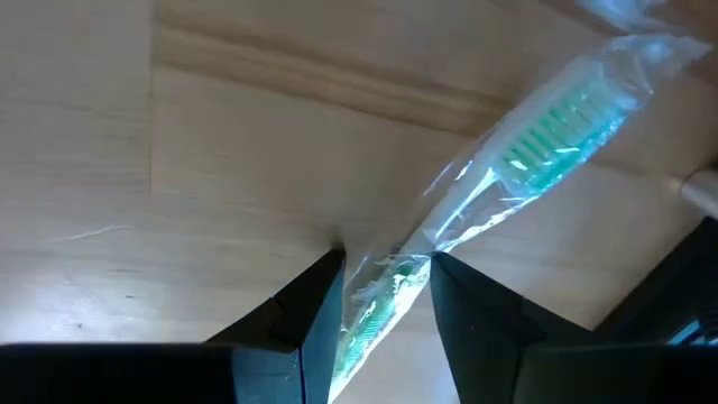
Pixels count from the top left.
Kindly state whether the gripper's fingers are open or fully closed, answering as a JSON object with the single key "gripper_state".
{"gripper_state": "open"}
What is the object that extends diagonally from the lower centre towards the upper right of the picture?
It is a brush with green bristles, resembling a toothbrush, sealed in clear plastic packaging.
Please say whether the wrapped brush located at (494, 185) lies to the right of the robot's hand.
yep
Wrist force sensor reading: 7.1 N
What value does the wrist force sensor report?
7.1 N
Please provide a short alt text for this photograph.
A dark two-fingered gripper is positioned around a clear plastic-wrapped item above a pale wooden surface.
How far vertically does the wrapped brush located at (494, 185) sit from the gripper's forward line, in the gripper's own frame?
up 3.1 cm
